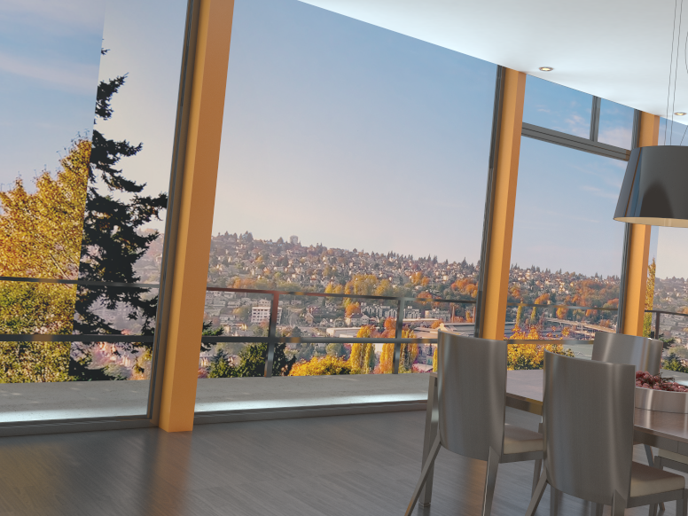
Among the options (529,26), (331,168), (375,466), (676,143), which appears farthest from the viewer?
(676,143)

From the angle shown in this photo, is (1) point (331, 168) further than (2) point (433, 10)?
Yes

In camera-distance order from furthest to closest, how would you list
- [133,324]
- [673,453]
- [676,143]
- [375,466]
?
[676,143] → [133,324] → [375,466] → [673,453]

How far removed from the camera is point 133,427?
545cm

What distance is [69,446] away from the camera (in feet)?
16.0

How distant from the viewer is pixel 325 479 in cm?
460

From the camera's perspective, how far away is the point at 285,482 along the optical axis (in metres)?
4.47

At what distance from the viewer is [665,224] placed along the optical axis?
13.2 ft

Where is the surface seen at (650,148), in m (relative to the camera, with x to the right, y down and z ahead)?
(1.45, -0.52, 3.64)

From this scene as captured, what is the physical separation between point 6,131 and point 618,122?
620cm

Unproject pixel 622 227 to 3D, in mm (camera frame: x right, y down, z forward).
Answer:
(3087, -338, 8556)

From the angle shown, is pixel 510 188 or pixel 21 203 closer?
pixel 21 203

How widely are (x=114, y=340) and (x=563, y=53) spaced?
420 cm

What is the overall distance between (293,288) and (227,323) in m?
0.60

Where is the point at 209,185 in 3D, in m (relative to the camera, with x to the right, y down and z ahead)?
(-0.93, -0.50, 5.48)

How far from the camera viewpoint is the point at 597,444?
3.17 m

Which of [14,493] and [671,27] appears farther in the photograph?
[671,27]

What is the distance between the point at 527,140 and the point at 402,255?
192 centimetres

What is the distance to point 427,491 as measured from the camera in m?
4.23

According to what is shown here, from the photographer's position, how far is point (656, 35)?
18.8 feet

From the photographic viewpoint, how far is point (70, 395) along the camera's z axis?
206 inches

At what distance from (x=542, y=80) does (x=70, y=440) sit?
537 centimetres

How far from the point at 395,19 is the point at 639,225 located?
4.10 m
